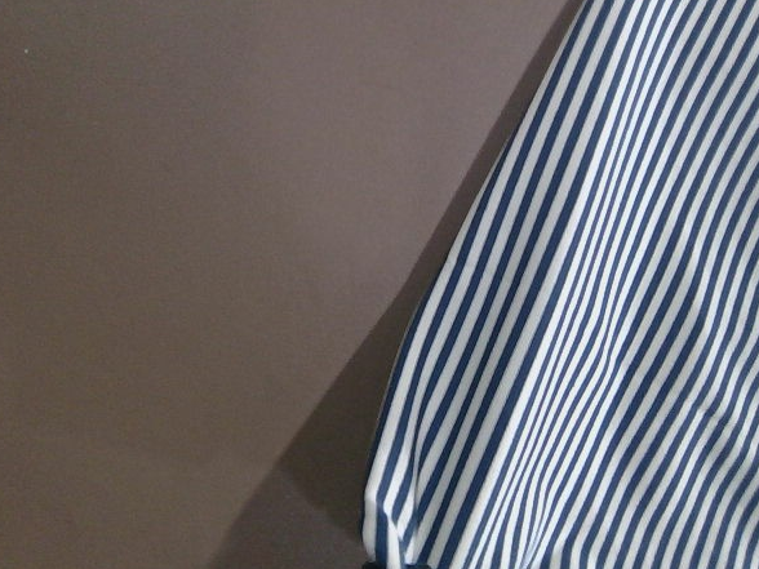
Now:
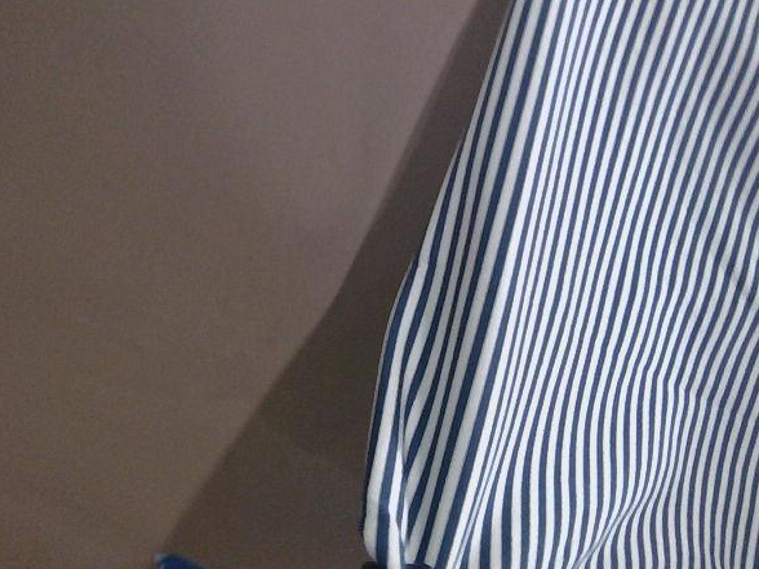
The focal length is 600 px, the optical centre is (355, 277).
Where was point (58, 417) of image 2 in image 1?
out of view
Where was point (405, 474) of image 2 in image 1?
moved
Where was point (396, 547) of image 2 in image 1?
moved
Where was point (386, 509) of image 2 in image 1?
moved
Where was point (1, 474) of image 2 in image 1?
out of view
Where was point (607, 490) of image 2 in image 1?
out of view
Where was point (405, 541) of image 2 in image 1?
moved
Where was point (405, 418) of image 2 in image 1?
moved
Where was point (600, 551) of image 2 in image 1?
out of view
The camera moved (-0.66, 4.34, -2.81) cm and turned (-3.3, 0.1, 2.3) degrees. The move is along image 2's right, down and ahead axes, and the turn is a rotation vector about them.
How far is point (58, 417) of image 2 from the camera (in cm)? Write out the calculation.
In image 1: out of view, so can't triangulate
Estimated depth ≈ 21.0 cm
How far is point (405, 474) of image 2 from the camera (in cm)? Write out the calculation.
In image 1: it moved, so can't triangulate
Estimated depth ≈ 18.2 cm
